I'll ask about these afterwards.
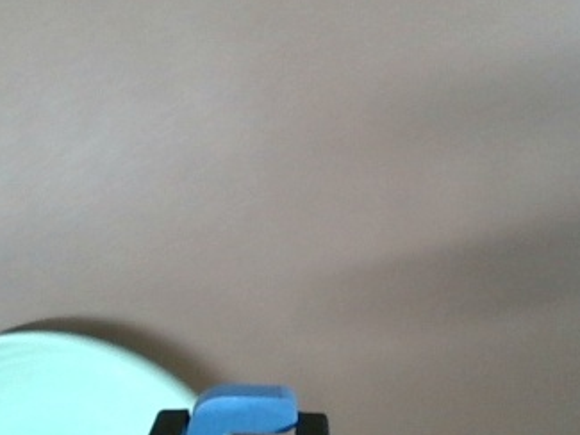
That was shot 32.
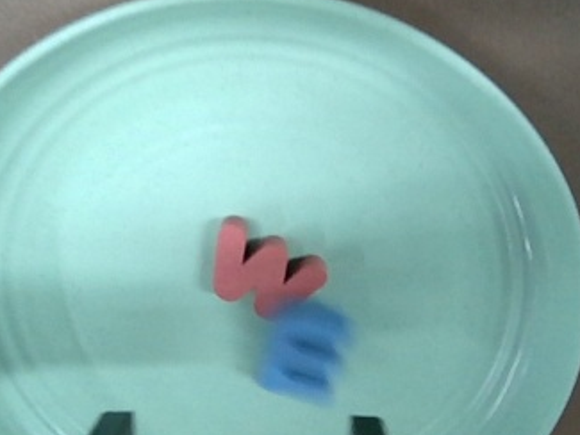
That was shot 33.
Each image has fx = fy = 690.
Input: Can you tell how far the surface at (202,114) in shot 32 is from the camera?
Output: 12.5 inches.
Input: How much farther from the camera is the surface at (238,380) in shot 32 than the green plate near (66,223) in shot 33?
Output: 4.8 inches.
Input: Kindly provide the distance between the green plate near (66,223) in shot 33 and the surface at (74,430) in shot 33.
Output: 3.0 inches.
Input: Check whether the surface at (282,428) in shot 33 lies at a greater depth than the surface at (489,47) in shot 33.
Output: Yes.
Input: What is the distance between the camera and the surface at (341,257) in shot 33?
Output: 8.6 inches.
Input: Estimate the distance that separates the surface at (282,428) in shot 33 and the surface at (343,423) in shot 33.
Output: 0.8 inches.
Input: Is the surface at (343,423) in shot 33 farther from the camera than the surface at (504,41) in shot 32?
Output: No.
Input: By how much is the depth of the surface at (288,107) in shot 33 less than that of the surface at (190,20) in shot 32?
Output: 4.5 inches.
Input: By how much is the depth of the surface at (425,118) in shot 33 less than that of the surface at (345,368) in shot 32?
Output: 5.4 inches.
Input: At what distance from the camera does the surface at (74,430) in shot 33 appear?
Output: 9.4 inches.
